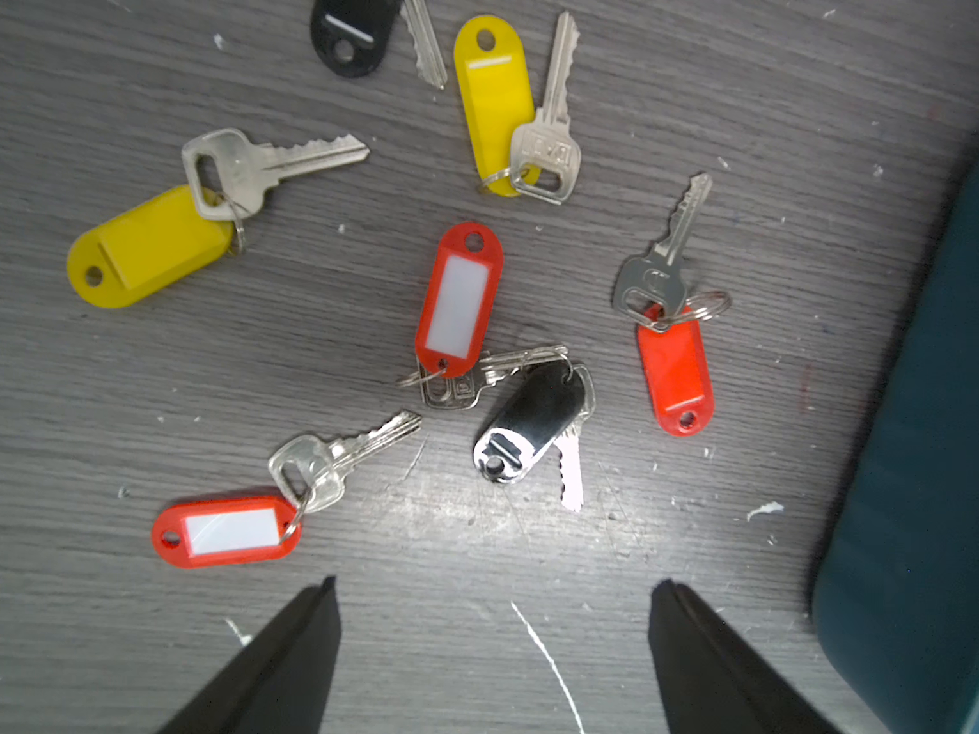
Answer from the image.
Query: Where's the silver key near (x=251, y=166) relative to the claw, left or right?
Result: Left
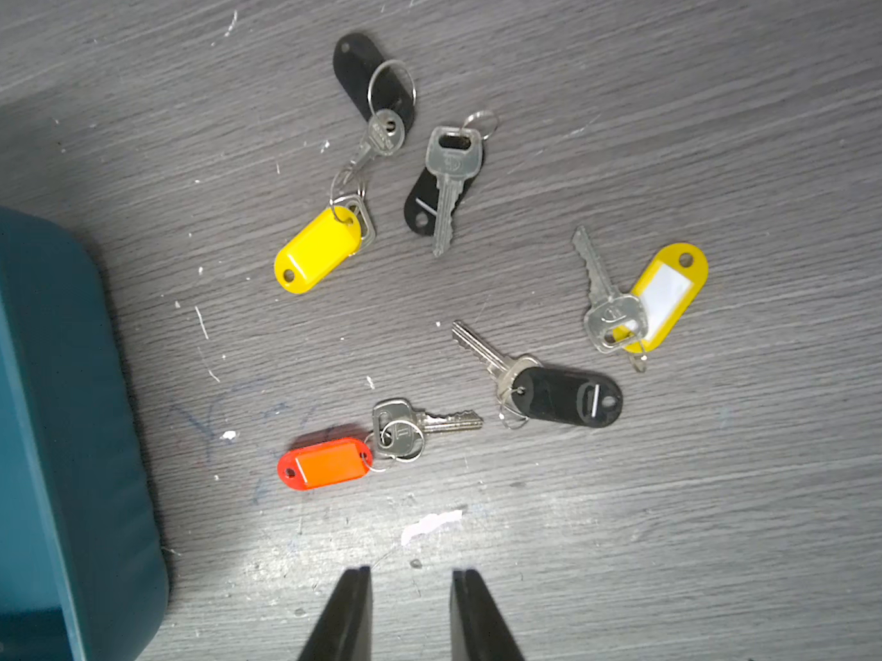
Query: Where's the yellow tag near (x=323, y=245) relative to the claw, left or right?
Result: Left
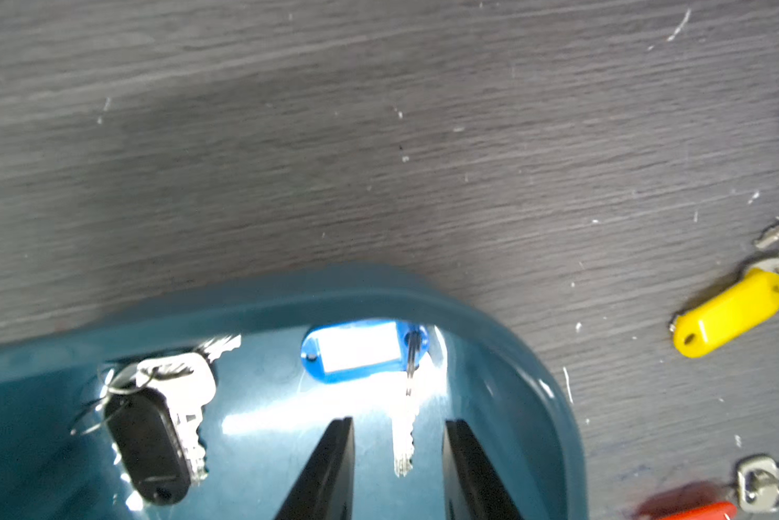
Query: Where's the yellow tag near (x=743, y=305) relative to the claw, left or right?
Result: Right
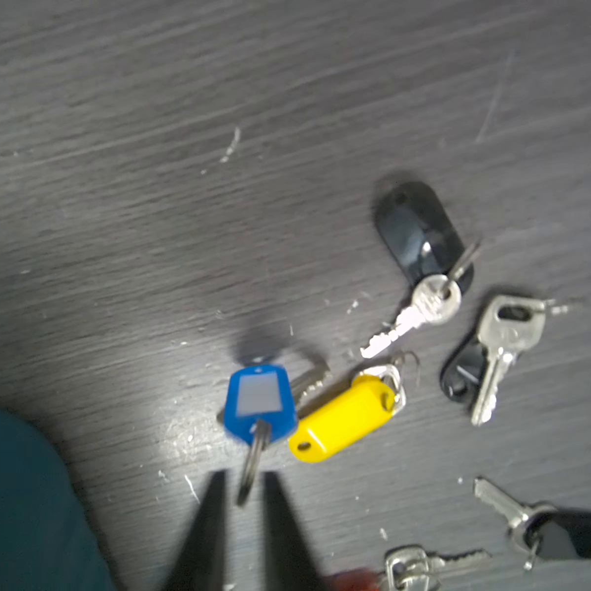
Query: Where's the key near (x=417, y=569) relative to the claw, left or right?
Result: Right
